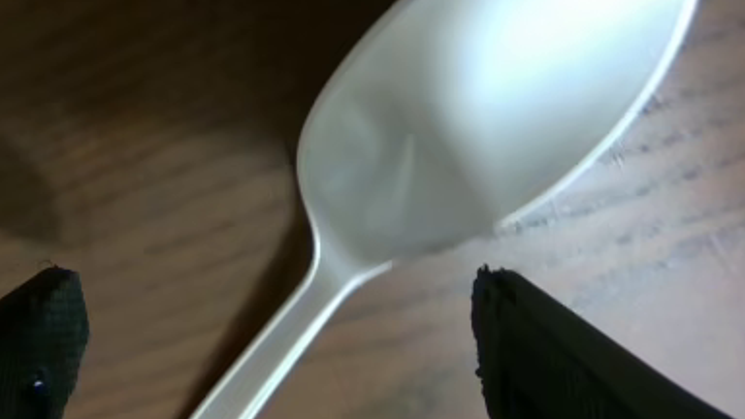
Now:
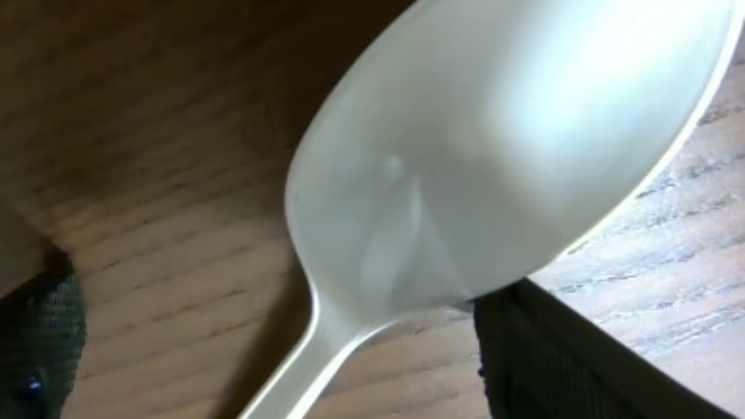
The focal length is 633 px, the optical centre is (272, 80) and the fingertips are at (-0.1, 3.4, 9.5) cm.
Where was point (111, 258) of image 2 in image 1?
[114, 192]
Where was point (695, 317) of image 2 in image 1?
[653, 253]
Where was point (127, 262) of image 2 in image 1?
[129, 196]
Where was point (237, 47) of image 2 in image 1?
out of view
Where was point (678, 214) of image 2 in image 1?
[632, 150]
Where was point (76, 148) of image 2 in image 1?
[78, 83]
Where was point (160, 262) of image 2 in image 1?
[159, 196]
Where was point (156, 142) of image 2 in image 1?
[151, 77]
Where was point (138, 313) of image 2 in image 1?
[139, 248]
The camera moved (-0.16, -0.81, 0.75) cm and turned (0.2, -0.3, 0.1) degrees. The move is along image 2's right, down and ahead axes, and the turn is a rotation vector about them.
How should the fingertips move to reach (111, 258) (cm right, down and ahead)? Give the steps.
Match in image 1: (114, 192)
Lens distortion: small
Without the rotation = (114, 192) rotated by (-0.2, 0.3, -0.1) degrees = (118, 194)
Shift in y = 194 - 258 = -64 px
Pixels from centre = 194 - 80 = 114 px
Depth = (focal length · move down - pixels from centre · move ahead) / shift = (633 · (-0.81) - 114 · 0.75) / (-64) = (-512.73 - 85.5) / (-64) = -598.23 / (-64) = 9.3 cm
Right of the camera = (x - centre x) · depth / focal length = (111 - 272) · 9.3 / 633 = -2.4 cm
Down from the camera = (y - centre y) · depth / focal length = (258 - 80) · 9.3 / 633 = 2.6 cm
Offset = (right, down, depth) - fingertips = (-2.4, 2.6, 9.3) - (-0.1, 3.4, 9.5) = (-2.3, -0.8, -0.2) cm
Would closing now pinch that exact spot? maybe
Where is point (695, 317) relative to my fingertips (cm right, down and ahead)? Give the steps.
Match in image 1: (653, 253)
Lens distortion: small
Without the rotation = (653, 253) rotated by (-0.2, 0.3, -0.1) degrees = (658, 255)
Shift in y = 255 - 317 = -62 px
Pixels from centre = 255 - 80 = 175 px
Depth = (focal length · move down - pixels from centre · move ahead) / shift = (633 · (-0.81) - 175 · 0.75) / (-62) = (-512.73 - 131.25) / (-62) = -643.98 / (-62) = 10.4 cm
Right of the camera ≈ 7.1 cm
Down from the camera ≈ 4.0 cm
Offset = (right, down, depth) - fingertips = (7.1, 4.0, 10.4) - (-0.1, 3.4, 9.5) = (7.2, 0.6, 0.9) cm
Would closing now pinch that exact spot? no
